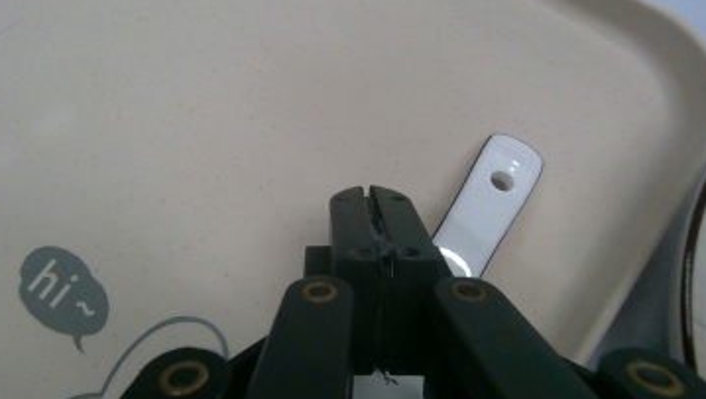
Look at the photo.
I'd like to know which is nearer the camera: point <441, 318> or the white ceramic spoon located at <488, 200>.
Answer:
Point <441, 318> is nearer.
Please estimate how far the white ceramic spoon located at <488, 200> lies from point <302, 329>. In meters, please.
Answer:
Just about 0.082 m.
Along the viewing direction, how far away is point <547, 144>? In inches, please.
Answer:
About 5.3 in from the camera.
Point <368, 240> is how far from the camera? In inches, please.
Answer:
Depth: 3.3 in.
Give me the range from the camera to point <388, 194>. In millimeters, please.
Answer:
That's 100 mm.
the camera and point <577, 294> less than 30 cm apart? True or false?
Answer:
true
